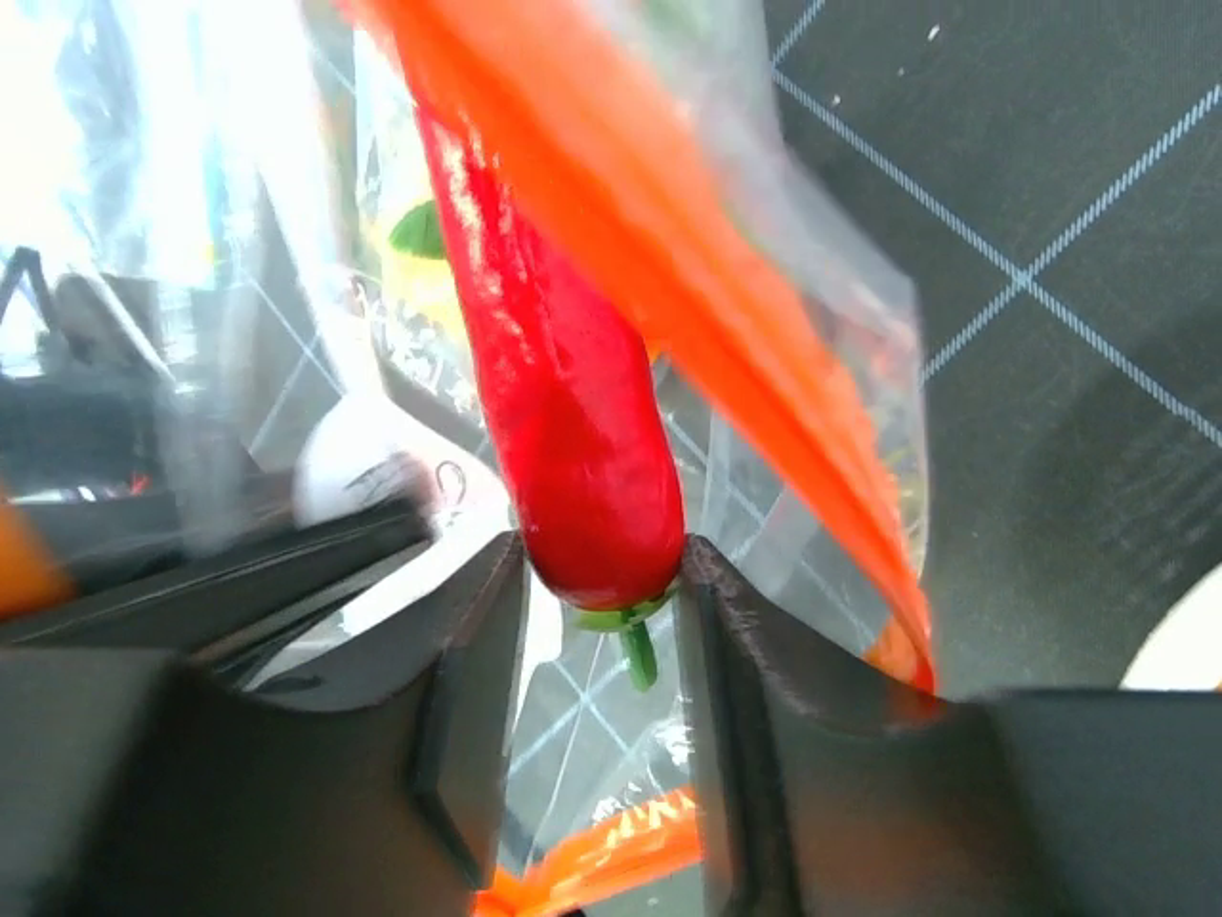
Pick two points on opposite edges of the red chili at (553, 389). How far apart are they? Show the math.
Physical span ≈ 2.8 cm
Opposite edges: (484, 407), (647, 366)
Span in pixels = √((647 - 484)² + (407 - 366)²) = 168 px
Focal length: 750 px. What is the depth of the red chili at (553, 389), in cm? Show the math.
Depth = focal length × physical span / span in pixels = 750 × 2.8 / 168 = 12.5 cm
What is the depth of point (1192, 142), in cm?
18.9
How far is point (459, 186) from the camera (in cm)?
11.6
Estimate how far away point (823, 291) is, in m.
0.23
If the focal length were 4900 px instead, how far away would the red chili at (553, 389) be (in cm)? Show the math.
Depth = focal length × physical span / span in pixels = 4900 × 2.8 / 168 = 81.7 cm
